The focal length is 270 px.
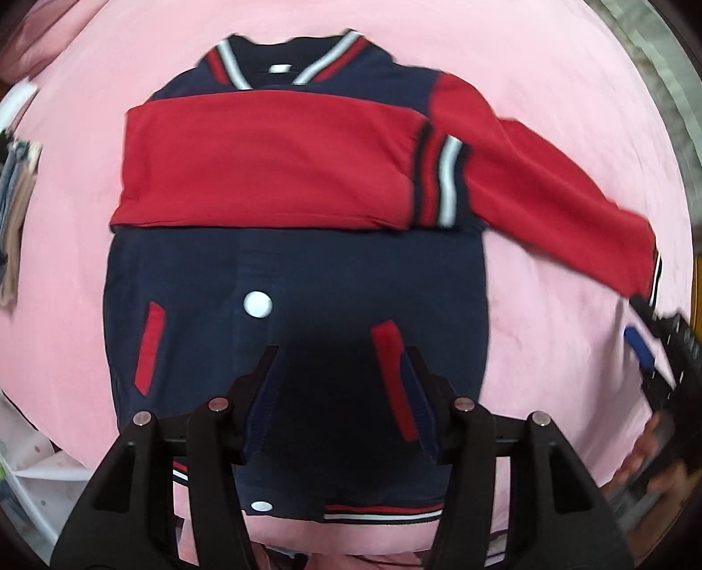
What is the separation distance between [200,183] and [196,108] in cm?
6.8

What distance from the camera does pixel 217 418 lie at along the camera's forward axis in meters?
0.065

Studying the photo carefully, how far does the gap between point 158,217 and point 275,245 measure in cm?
9.2

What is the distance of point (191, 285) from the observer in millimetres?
156

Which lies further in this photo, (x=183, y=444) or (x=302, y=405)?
(x=302, y=405)

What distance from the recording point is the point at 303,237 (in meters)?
0.170

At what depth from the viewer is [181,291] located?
154 mm

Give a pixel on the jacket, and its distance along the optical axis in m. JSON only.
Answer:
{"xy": [297, 271], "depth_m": 0.165}

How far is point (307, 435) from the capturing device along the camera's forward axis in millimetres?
148

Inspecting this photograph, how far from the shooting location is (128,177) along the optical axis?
0.152m

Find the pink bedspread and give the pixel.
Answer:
(549,86)

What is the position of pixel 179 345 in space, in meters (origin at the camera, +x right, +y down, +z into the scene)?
(-0.113, 0.041, 0.152)

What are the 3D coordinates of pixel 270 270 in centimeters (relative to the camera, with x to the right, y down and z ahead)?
(-5.0, -0.9, 16.5)

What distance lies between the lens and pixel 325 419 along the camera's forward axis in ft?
0.493

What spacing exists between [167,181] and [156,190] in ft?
0.040

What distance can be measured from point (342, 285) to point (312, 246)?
3.1 centimetres

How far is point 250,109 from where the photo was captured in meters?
0.154
